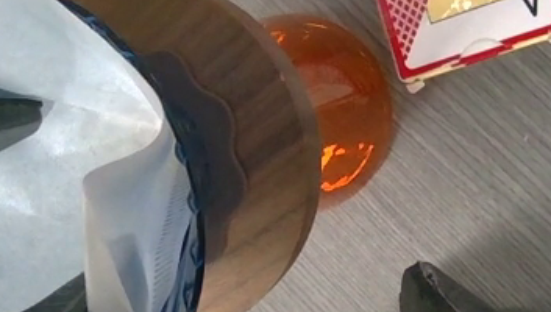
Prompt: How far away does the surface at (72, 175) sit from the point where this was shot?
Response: 15 cm

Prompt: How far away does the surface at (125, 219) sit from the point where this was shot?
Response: 11 cm

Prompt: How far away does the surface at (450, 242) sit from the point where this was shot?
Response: 30 cm

